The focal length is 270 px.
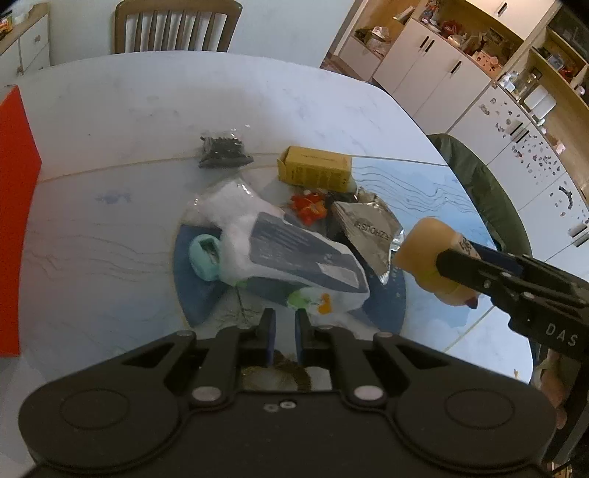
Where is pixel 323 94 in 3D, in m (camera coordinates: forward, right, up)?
(0.448, 0.062, 0.289)

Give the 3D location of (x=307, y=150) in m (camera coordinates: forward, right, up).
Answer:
(0.288, 0.019, 0.110)

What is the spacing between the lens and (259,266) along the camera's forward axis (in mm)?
182

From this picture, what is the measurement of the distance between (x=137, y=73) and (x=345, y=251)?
0.407 m

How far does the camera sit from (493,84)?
1278 millimetres

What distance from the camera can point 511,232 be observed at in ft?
1.645

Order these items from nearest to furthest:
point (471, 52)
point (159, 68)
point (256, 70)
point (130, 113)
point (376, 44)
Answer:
1. point (130, 113)
2. point (159, 68)
3. point (256, 70)
4. point (471, 52)
5. point (376, 44)

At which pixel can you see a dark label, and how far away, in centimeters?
(294,253), 19.7 centimeters

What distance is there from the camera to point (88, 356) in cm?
15.4

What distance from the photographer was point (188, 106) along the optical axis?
0.312m

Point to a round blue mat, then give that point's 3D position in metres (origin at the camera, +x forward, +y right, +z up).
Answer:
[195,290], at (0.213, -0.077, -0.032)

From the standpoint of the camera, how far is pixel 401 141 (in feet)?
1.548

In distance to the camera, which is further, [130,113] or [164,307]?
[130,113]

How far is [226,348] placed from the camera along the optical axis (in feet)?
0.283

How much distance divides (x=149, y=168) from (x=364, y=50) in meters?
2.894

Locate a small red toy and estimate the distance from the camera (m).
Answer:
(309, 207), 0.277 m

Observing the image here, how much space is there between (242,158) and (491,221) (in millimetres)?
601

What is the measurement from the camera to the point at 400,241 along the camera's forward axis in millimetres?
286

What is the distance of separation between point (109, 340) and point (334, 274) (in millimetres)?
180

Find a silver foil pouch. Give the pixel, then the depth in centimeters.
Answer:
(368, 228), 26.3 centimeters

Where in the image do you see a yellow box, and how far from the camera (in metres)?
[316, 167], 0.277 metres

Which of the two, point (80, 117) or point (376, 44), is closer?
point (80, 117)

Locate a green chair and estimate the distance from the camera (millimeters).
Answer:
(478, 191), 556 millimeters
